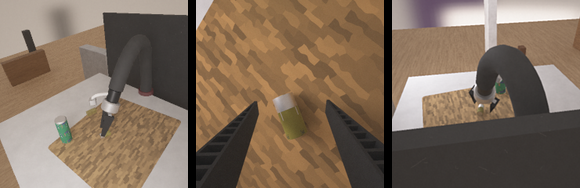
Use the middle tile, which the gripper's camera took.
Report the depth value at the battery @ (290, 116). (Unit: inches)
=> 5.6
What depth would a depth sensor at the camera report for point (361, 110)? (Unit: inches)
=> 5.5
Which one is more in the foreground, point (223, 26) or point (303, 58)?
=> point (303, 58)
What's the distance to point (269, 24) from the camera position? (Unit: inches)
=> 6.8
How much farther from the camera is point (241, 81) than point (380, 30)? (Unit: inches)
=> 2.3
